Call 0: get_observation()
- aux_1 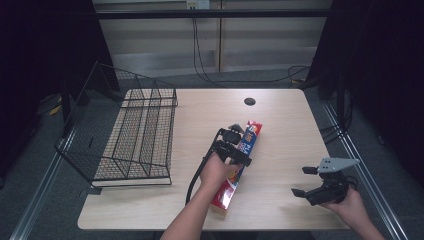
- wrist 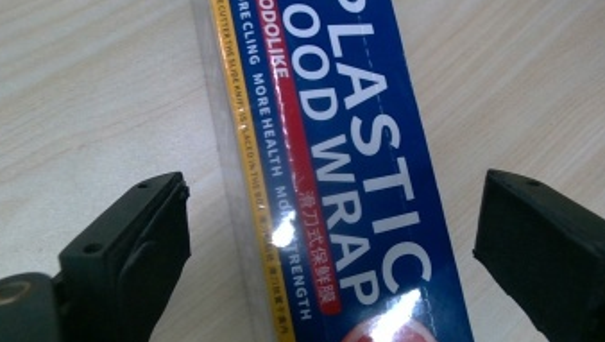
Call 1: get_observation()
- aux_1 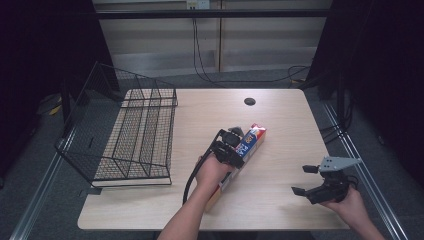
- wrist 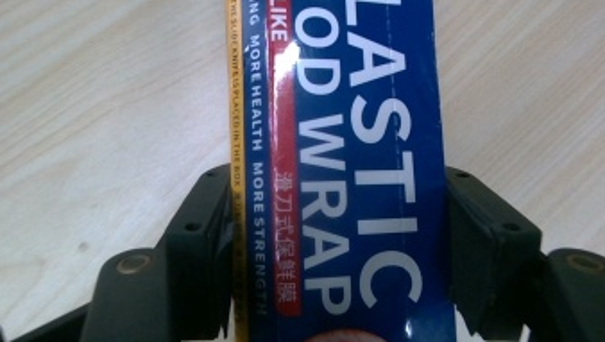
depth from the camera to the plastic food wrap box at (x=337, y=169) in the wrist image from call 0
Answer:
96 mm
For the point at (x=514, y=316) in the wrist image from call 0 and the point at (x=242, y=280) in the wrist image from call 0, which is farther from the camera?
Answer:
the point at (x=514, y=316) in the wrist image from call 0
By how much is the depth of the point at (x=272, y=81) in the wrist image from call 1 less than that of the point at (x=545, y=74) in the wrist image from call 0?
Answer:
99 mm
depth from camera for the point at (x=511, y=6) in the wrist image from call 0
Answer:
186 mm
